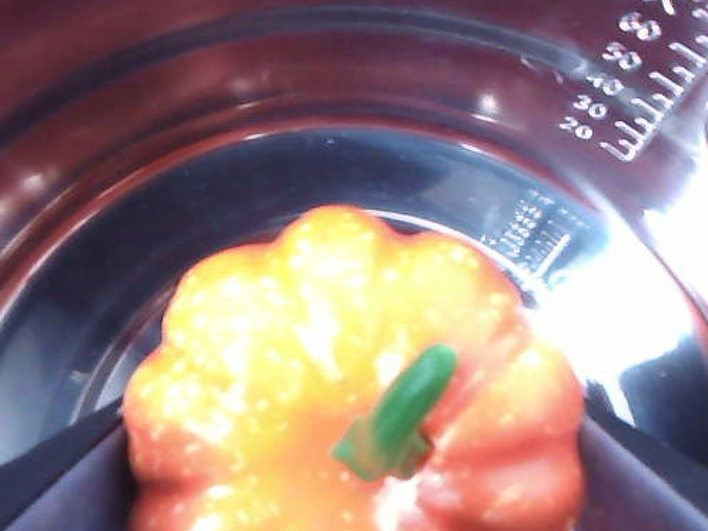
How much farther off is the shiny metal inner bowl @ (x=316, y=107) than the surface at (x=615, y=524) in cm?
Along the depth axis, the shiny metal inner bowl @ (x=316, y=107) lies beyond the surface at (x=615, y=524) by 5.7 cm.
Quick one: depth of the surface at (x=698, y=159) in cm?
Seen from the camera, the surface at (x=698, y=159) lies at a depth of 13.5 cm.
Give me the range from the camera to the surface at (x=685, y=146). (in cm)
The distance from the camera to the surface at (x=685, y=146) is 13.6 cm.
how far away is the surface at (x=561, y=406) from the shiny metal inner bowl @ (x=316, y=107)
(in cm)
The actual distance between the shiny metal inner bowl @ (x=316, y=107) and the surface at (x=561, y=406) is close to 9.9 cm.
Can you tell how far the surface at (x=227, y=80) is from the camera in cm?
The z-distance from the camera to the surface at (x=227, y=80) is 15.5 cm.
